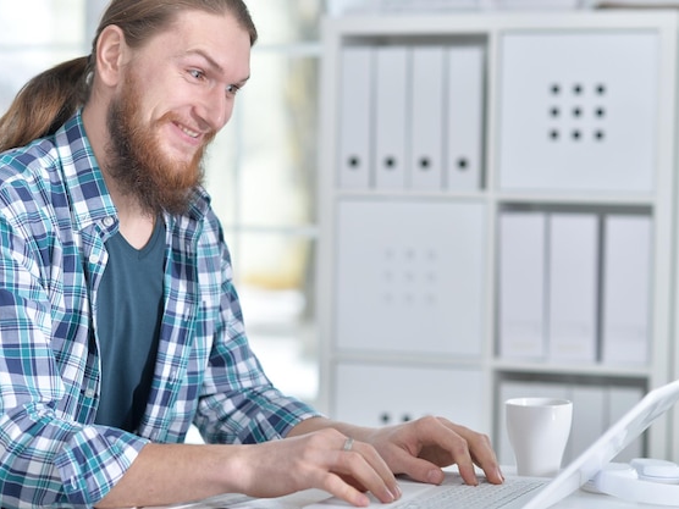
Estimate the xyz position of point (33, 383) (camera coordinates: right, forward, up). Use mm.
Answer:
(-344, 1256, -146)

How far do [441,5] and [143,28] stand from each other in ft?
4.47

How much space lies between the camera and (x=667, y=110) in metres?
2.66

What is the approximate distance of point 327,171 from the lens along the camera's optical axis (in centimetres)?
287

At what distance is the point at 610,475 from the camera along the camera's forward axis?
49.9 inches

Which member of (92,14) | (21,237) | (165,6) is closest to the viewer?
(21,237)

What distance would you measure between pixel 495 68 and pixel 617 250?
1.76 feet

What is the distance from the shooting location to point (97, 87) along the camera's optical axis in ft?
5.48

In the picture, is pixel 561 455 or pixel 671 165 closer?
pixel 561 455

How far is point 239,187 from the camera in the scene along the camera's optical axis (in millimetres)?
3624

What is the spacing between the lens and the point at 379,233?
2834 mm

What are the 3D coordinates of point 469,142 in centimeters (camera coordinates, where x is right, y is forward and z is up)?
(32, 279, 28)

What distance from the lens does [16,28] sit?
12.6 feet

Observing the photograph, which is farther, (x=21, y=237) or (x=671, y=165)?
(x=671, y=165)

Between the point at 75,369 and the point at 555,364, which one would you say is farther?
the point at 555,364

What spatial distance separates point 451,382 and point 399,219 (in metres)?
0.43

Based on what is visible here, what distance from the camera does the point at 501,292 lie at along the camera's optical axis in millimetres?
2775

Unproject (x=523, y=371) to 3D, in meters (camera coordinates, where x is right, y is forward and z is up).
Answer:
(0.49, 2.97, -0.31)

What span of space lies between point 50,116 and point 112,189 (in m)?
0.15

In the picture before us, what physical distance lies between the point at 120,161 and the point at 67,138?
80 mm

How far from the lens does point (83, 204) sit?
1477 mm

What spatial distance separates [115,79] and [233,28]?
194mm

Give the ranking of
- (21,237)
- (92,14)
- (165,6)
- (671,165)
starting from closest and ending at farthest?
1. (21,237)
2. (165,6)
3. (671,165)
4. (92,14)
